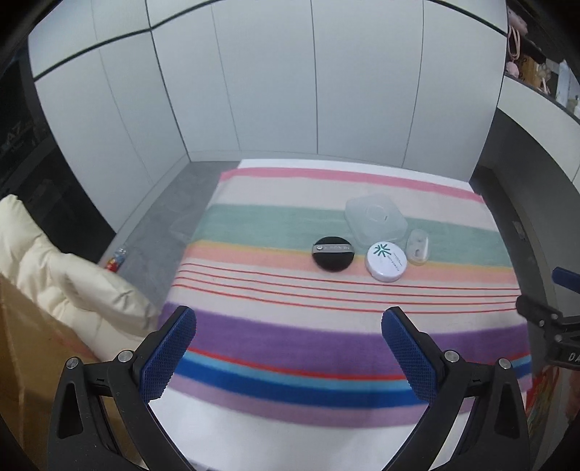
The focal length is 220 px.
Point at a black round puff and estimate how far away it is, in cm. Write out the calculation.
Position in the image: (334, 257)
Edges: (311, 254), (354, 254)
Apparent size = 354 - 311 = 43 px
Physical size ~ 5.7 cm
Distance from the camera = focal length * physical size / apparent size = 220 * 5.7 / 43 = 29.2 cm
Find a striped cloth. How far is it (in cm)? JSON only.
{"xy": [326, 333], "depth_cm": 23.5}
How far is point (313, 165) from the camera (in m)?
0.43
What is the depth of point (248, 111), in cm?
102.5
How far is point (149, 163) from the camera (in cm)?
105.3
